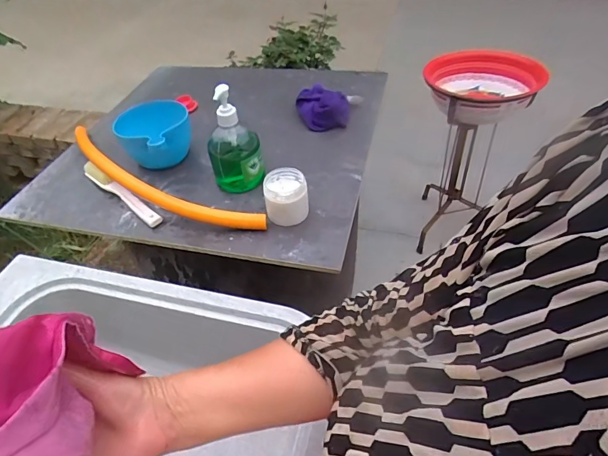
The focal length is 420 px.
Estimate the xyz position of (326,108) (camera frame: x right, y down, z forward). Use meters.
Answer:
(0.043, -0.239, 0.833)

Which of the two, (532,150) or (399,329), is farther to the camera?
(532,150)

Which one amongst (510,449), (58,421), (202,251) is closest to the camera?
(510,449)

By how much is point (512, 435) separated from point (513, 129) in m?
1.576

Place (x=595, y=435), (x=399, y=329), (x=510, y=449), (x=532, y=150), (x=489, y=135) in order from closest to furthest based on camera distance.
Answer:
(x=595, y=435)
(x=510, y=449)
(x=399, y=329)
(x=489, y=135)
(x=532, y=150)

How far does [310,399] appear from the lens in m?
0.354

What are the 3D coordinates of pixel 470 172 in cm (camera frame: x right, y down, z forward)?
(67.7, -22.7, 172.3)

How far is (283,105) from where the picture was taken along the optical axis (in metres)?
0.938

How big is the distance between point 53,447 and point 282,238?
0.433 meters

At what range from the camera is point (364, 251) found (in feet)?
5.789

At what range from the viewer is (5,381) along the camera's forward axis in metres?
0.210

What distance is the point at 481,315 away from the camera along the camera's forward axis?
0.211 meters

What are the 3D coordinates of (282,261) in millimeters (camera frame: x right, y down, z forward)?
(-31, 48, 590)

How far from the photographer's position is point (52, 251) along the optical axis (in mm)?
1692

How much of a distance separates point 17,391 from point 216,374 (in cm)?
16.0

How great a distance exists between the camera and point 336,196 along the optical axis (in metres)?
0.688

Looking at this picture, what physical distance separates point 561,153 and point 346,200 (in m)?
0.482

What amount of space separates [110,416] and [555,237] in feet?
1.087

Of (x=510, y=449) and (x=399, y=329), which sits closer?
(x=510, y=449)

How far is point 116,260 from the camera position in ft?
3.887

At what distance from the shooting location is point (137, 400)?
0.332 metres

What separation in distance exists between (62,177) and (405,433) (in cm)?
79.0

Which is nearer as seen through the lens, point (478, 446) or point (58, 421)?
point (478, 446)
